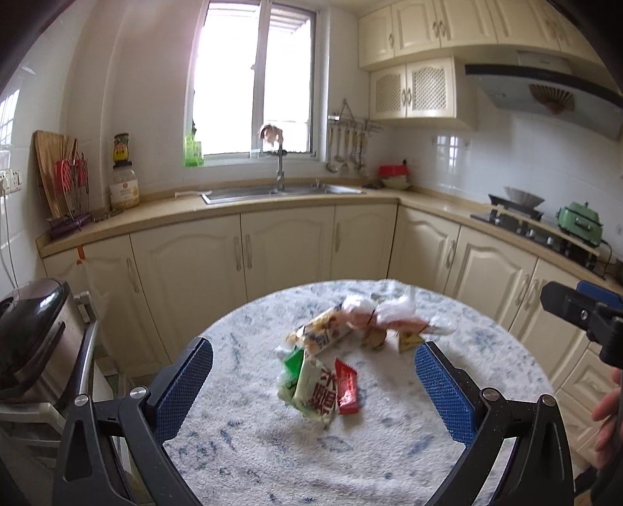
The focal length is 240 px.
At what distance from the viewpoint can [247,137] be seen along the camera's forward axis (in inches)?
54.57

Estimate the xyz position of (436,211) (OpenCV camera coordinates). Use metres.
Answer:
(0.596, -0.300, 1.047)

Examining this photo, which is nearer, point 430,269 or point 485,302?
point 485,302

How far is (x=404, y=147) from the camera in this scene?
173.9 centimetres

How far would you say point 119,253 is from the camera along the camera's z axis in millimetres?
725

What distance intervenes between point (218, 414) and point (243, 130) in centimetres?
161.2

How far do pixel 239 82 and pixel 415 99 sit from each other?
45.62 inches

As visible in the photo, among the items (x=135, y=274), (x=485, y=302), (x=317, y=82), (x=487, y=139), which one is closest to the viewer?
(x=135, y=274)

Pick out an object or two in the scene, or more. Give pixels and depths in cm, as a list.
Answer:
- slippery wrappers (312,389): 21.8 cm

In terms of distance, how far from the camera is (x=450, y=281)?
106.8cm

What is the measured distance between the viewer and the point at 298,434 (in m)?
0.189

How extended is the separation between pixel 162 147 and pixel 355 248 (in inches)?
48.45

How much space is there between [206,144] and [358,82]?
122.1cm

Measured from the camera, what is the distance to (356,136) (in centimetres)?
161.8

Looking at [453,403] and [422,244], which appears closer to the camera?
[453,403]

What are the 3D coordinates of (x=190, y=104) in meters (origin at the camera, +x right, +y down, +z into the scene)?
(-0.702, -0.968, 1.016)

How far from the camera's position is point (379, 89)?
1426 mm

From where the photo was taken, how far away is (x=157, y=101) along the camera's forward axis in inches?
35.27
